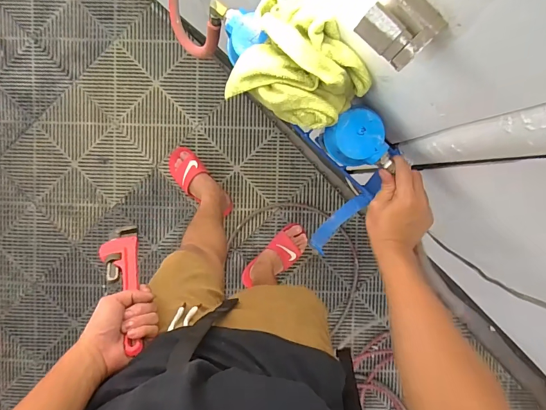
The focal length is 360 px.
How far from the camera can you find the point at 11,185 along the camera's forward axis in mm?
1215

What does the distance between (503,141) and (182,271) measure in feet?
1.726

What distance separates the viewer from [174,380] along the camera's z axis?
32.2 centimetres

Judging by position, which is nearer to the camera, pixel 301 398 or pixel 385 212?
pixel 301 398

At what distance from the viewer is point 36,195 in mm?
1217

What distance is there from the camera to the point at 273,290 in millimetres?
617

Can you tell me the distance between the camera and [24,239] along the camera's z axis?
1.226 meters

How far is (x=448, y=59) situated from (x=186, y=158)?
0.962 meters

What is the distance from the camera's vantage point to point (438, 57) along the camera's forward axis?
1.059 feet

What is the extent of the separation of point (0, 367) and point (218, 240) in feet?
3.354

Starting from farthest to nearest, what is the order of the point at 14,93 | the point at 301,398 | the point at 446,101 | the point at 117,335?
the point at 14,93
the point at 117,335
the point at 446,101
the point at 301,398

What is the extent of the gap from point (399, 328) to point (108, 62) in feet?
3.994

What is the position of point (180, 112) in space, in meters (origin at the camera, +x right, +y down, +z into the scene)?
(-0.315, -0.317, 1.206)

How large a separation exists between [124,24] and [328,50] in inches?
40.81

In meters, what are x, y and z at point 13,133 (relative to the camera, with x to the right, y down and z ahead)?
(-0.893, -0.246, 1.201)

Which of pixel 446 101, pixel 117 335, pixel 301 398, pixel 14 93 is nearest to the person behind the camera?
pixel 301 398

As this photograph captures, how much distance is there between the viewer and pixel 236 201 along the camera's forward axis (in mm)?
1236

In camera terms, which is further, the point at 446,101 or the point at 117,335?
the point at 117,335

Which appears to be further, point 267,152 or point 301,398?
point 267,152

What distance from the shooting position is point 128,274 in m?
0.539

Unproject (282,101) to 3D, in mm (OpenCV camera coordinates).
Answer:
(13, -134, 461)

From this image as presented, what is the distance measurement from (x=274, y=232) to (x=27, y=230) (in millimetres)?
857

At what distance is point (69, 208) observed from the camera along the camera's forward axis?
1226 millimetres
